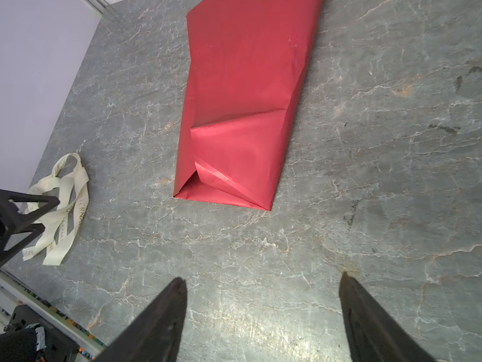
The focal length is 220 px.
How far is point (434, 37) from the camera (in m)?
0.27
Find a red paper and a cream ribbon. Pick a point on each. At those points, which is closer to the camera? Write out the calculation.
Red paper: at (252, 25), depth ≈ 32.5 cm
Cream ribbon: at (54, 219), depth ≈ 44.5 cm
Compare the depths: 32.5 < 44.5
Closer to the camera: red paper
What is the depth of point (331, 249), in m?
0.25
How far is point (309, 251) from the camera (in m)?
0.26
